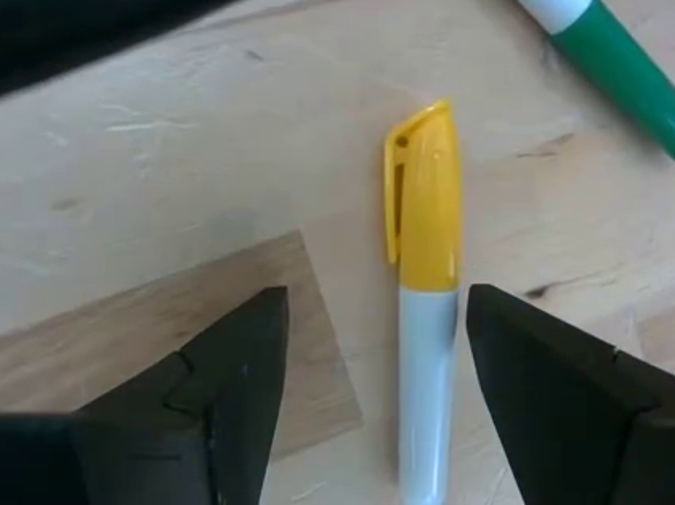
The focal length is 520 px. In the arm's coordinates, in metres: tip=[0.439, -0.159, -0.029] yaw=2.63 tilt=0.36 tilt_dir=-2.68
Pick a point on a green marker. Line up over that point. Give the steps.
Green marker: pixel (613, 47)
Going straight down, the gripper lands at: (381, 312)
Offset right in the image ≈ 0.032 m
Offset up in the image ≈ 0.049 m
Image right, in the arm's axes = (cos(yaw), sin(yaw)) = (cos(2.63), sin(2.63)) = (-0.872, 0.490)
Image up, in the arm's axes = (-sin(yaw), cos(yaw)) = (-0.490, -0.872)
Move = offset right × image right + offset up × image up = 0.032 × (-0.872, 0.490) + 0.049 × (-0.490, -0.872) = (-0.052, -0.027) m
New position = tip + move = (0.439, -0.159) + (-0.052, -0.027) = (0.387, -0.186) m
Length of the move = √((-0.052)² + (-0.027)²) = 0.059 m
Lined up already (within 0.02 m)? 0.059 ≥ 0.02, so no
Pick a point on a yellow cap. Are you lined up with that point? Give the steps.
Yellow cap: pixel (424, 249)
Going straight down, the gripper lands at: (381, 312)
Offset right in the image ≈ -0.001 m
Offset up in the image ≈ 0.016 m
Image right, in the arm's axes = (cos(yaw), sin(yaw)) = (cos(2.63), sin(2.63)) = (-0.872, 0.490)
Image up, in the arm's axes = (-sin(yaw), cos(yaw)) = (-0.490, -0.872)
Move = offset right × image right + offset up × image up = -0.001 × (-0.872, 0.490) + 0.016 × (-0.490, -0.872) = (-0.007, -0.014) m
New position = tip + move = (0.439, -0.159) + (-0.007, -0.014) = (0.432, -0.173) m
Length of the move = √((-0.007)² + (-0.014)²) = 0.016 m
Lined up (within 0.02 m)? 0.016 < 0.02, so yes
